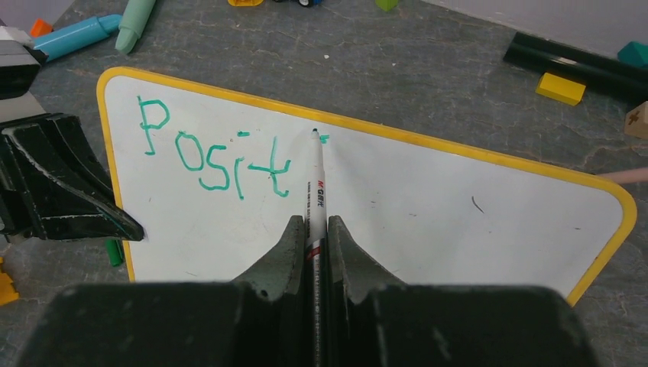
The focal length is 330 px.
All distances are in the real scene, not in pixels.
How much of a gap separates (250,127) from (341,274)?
0.506ft

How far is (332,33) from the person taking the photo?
19.44 inches

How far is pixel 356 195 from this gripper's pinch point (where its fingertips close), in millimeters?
71

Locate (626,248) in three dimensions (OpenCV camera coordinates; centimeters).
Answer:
(33.6, 7.0, 36.1)

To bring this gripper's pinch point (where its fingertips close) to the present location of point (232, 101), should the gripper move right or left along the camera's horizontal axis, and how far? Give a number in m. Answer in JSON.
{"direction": "left", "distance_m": 0.056}

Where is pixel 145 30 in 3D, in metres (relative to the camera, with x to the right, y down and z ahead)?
(-0.289, -0.253, 0.535)

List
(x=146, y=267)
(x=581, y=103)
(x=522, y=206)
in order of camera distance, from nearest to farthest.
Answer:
(x=522, y=206) < (x=146, y=267) < (x=581, y=103)

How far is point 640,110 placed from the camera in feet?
1.265

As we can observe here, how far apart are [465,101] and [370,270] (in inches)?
16.29

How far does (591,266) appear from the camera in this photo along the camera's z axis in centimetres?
20.0

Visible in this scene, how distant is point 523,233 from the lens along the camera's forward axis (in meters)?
0.200

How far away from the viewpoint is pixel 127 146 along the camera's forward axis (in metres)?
0.249

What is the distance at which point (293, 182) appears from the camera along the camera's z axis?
0.224m

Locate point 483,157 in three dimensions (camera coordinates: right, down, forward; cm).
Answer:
(9.1, -1.6, 18.6)

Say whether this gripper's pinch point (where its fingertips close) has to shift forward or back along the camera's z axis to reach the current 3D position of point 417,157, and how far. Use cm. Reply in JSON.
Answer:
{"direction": "forward", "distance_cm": 4.6}

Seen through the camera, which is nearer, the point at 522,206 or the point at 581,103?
the point at 522,206

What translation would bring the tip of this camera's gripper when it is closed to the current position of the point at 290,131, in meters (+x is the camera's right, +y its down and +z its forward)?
(-0.019, -0.051, 0.060)

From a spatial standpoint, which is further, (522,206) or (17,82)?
(17,82)

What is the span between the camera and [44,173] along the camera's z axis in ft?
0.842

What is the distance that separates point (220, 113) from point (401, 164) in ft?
0.398

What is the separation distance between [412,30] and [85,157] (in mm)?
439

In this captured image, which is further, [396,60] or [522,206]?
[396,60]

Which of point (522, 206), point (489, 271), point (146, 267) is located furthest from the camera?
point (146, 267)

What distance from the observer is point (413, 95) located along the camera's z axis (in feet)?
1.466

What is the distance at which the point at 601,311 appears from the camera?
1.130 feet

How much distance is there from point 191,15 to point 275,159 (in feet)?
1.461

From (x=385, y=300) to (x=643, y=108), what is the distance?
20.50 inches
